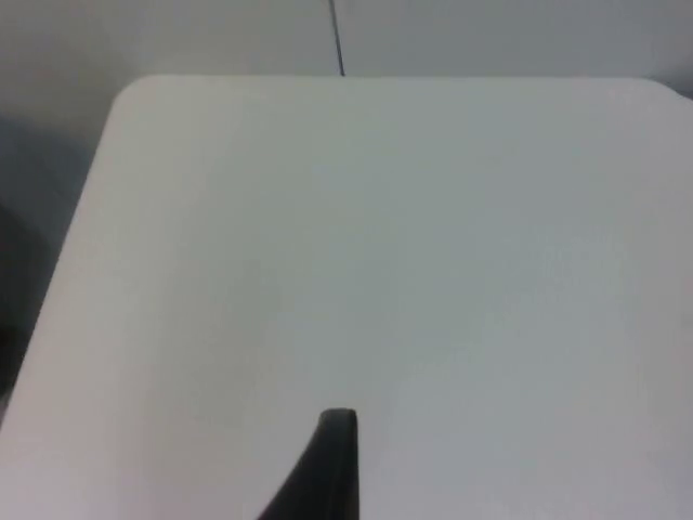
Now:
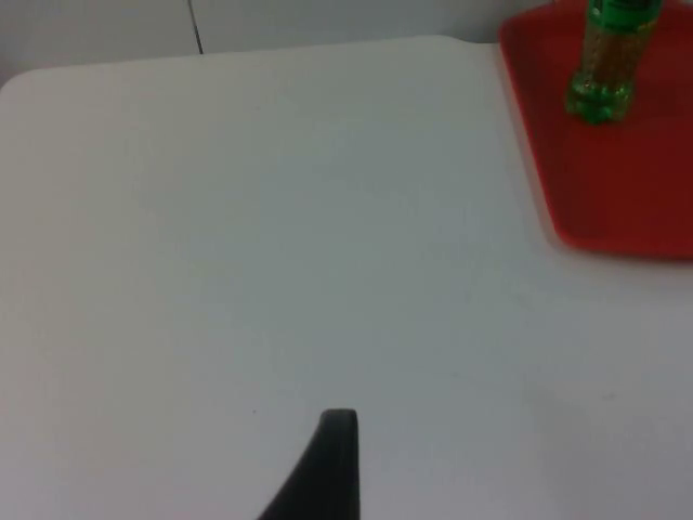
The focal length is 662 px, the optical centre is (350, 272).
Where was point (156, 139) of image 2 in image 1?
[278, 211]
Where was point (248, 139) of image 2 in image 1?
[382, 227]
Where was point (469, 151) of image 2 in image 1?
[659, 296]
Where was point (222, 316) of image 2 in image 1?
hidden
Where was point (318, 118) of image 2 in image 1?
[471, 206]
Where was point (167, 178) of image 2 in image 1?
[284, 275]
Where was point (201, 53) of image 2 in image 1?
[342, 74]
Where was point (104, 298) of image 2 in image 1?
[202, 446]
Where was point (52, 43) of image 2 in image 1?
[173, 53]
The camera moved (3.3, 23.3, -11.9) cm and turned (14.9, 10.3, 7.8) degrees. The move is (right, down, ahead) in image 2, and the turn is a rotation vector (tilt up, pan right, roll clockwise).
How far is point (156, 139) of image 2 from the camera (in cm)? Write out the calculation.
In image 1: (278, 211)
Lens distortion: small
Corrected for the turn = (278, 211) rotated by (-14.9, -10.3, -7.8) degrees = (156, 405)
Shift in y = 405 - 139 = 266 px
Pixels from centre = 405 - 272 = 133 px
Depth = (focal length * move down - pixels from centre * move ahead) / shift = (662 * 23.3 - 133 * (-11.9)) / 266 = (15424.6 - (-1582.7)) / 266 = 17007.3 / 266 = 63.9 cm
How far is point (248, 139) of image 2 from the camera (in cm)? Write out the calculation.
In image 1: (382, 227)
Lens distortion: small
Corrected for the turn = (382, 227) rotated by (-14.9, -10.3, -7.8) degrees = (267, 405)
Shift in y = 405 - 139 = 266 px
Pixels from centre = 405 - 272 = 133 px
Depth = (focal length * move down - pixels from centre * move ahead) / shift = (662 * 23.3 - 133 * (-11.9)) / 266 = (15424.6 - (-1582.7)) / 266 = 17007.3 / 266 = 63.9 cm
